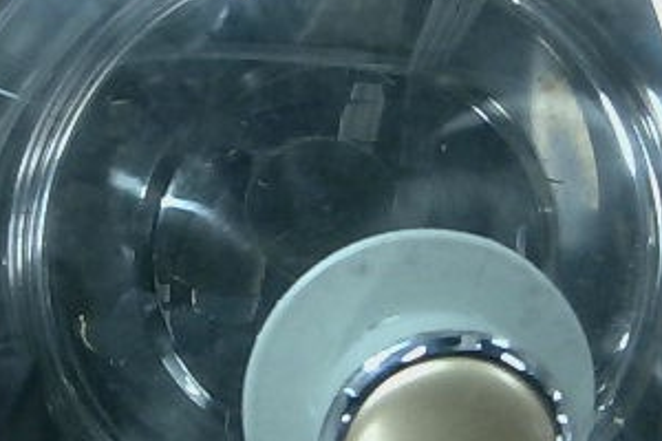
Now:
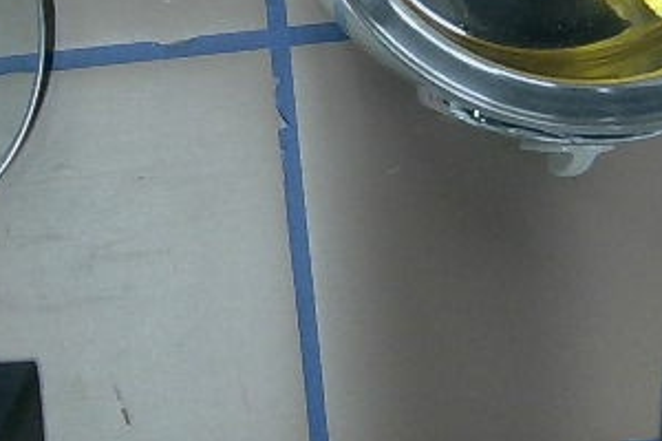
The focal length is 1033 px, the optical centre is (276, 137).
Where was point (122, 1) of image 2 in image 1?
out of view
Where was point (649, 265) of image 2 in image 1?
out of view
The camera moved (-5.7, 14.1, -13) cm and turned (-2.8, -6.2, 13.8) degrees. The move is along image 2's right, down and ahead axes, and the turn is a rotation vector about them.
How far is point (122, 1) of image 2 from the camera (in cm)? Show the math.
Match in image 1: out of view, so can't triangulate
Depth: about 51.5 cm
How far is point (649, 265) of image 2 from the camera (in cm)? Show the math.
Match in image 1: out of view, so can't triangulate
Depth: about 52.8 cm
